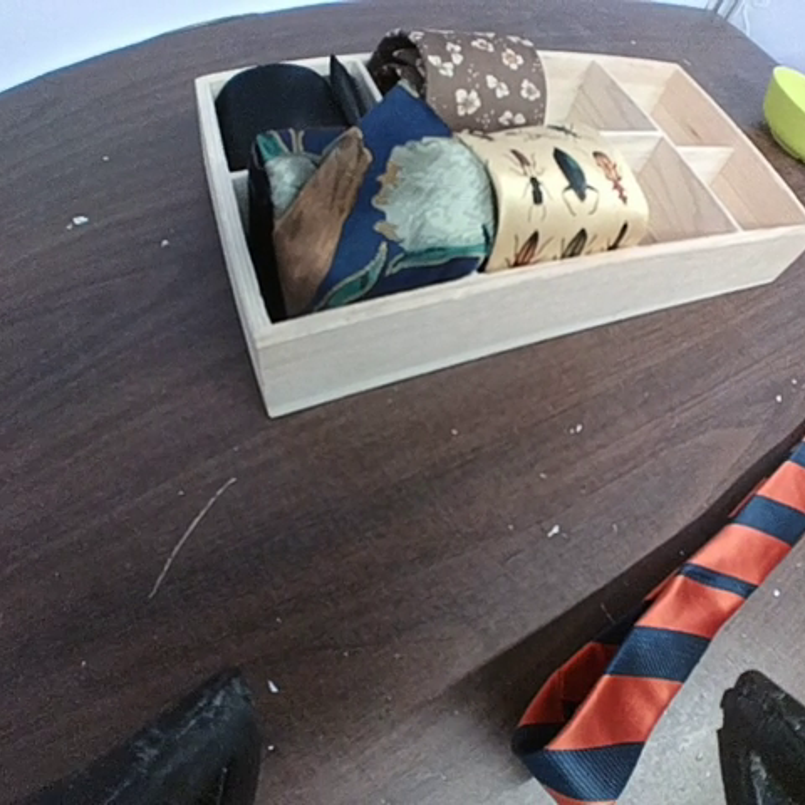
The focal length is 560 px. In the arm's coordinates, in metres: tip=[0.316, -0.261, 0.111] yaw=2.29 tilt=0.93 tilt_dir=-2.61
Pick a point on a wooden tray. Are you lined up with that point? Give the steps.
Wooden tray: at (728, 230)
Going straight down, the gripper lands at: (418, 701)
Gap right in the image ≈ 0.135 m
Gap up in the image ≈ 0.209 m
Image right, in the arm's axes = (cos(yaw), sin(yaw)) = (cos(2.29), sin(2.29)) = (-0.659, 0.752)
Image up, in the arm's axes = (-sin(yaw), cos(yaw)) = (-0.752, -0.659)
Move = gap right × image right + gap up × image up = 0.135 × (-0.659, 0.752) + 0.209 × (-0.752, -0.659) = (-0.246, -0.036) m
Goal = tip + move = (0.316, -0.261) + (-0.246, -0.036) = (0.070, -0.297) m
Length of the move = √((-0.246)² + (-0.036)²) = 0.249 m
Lined up (within 0.02 m)? 0.249 ≥ 0.02, so no
